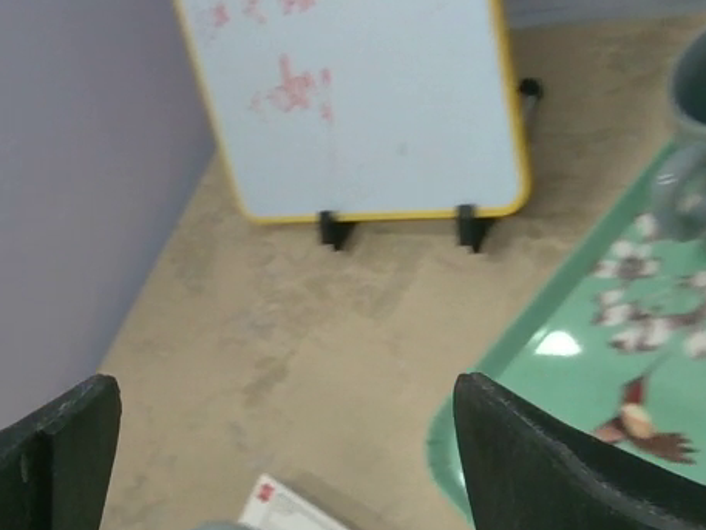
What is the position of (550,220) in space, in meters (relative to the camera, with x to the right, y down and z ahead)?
(0.146, -0.032, 0.518)

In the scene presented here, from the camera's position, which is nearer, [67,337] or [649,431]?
[649,431]

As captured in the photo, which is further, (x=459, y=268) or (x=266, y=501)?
(x=459, y=268)

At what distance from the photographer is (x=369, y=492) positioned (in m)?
0.50

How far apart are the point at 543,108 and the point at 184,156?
47.6 centimetres

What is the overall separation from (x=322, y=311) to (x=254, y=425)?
0.12m

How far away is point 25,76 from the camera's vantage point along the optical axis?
72.0cm

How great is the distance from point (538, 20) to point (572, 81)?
0.289ft

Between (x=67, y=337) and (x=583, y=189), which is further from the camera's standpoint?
(x=67, y=337)

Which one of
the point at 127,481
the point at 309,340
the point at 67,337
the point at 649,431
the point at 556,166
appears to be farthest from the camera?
the point at 67,337

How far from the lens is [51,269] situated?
0.77 metres

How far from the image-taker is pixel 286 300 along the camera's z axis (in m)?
0.65

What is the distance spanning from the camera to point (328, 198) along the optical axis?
61.7 cm

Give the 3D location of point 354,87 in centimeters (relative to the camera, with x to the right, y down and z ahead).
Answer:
(0.0, -14.0, 54.8)

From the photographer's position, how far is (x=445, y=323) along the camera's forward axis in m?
0.53

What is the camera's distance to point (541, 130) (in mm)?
562

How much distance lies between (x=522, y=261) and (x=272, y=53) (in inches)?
11.08

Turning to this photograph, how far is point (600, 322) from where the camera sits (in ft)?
1.48

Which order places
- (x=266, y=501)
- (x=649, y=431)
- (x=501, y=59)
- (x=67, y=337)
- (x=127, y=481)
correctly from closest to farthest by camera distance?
(x=649, y=431), (x=501, y=59), (x=266, y=501), (x=127, y=481), (x=67, y=337)

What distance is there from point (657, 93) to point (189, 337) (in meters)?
0.49

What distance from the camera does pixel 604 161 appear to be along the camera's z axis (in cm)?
51.4

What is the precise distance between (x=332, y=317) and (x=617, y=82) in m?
0.29

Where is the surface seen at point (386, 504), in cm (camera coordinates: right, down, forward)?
(2.4, 17.5, 48.3)
